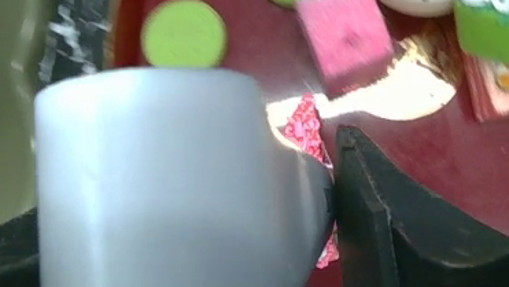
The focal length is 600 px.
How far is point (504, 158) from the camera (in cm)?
30.8
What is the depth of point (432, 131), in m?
0.31
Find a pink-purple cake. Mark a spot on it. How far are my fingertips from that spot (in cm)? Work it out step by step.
Where the fingertips would meet: at (256, 138), depth ≈ 14.9 cm
Pink-purple cake: at (345, 28), depth ≈ 26.2 cm
Forward = object depth - fingertip depth = 26.2 - 14.9 = 11.3 cm
Right of the fingertips ≈ 3.3 cm
Down from the fingertips ≈ -3.5 cm
Distance = √(forward² + right² + down²) = √(11.3² + 3.3² + (-3.5)²) = 12.3 cm
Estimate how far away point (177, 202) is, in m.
0.07
